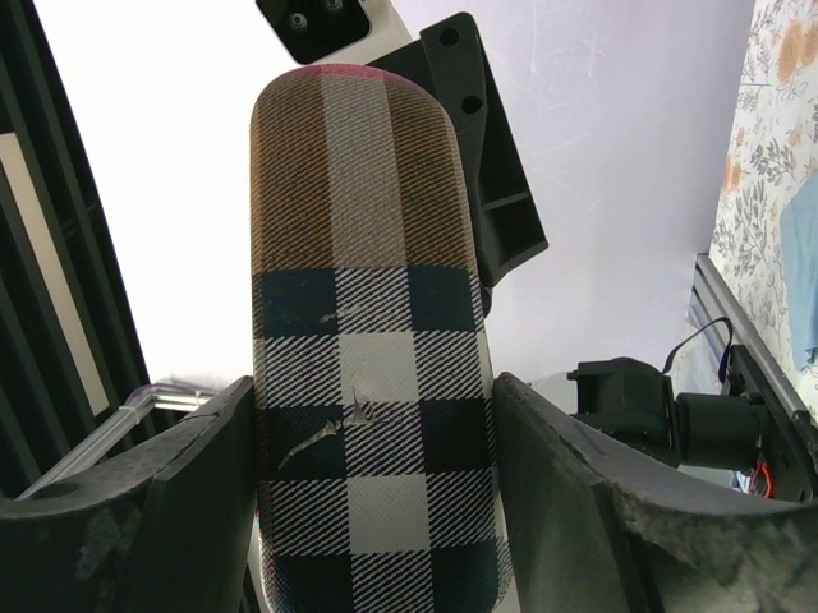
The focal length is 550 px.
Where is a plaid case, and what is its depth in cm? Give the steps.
Position in the image: (380, 505)
Endpoints: (254, 350), (483, 332)
Apparent size = sqrt((483 - 254)^2 + (350 - 332)^2) = 230 px
Actual size ≈ 5.4 cm
Depth = focal length * actual size / apparent size = 550 * 5.4 / 230 = 12.9 cm
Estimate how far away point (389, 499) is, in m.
0.120
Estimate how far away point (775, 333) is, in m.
0.454
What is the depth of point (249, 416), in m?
0.125
